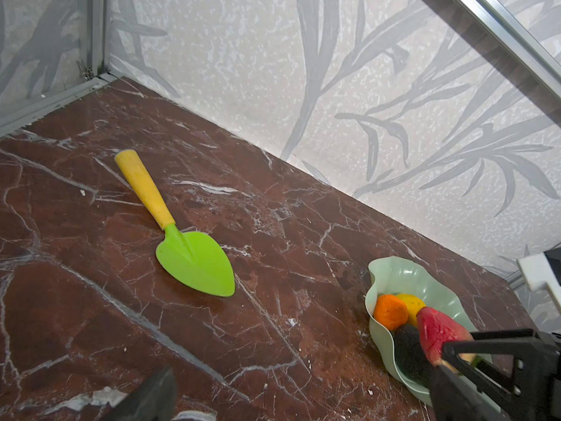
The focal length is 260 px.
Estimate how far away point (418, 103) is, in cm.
54.8
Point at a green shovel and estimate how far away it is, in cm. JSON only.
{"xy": [192, 257], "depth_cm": 31.3}
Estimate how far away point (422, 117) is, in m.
0.56
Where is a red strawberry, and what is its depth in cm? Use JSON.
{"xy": [440, 330], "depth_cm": 30.2}
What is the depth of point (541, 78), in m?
0.48
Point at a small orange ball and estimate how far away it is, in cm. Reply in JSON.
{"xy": [390, 311], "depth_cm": 37.9}
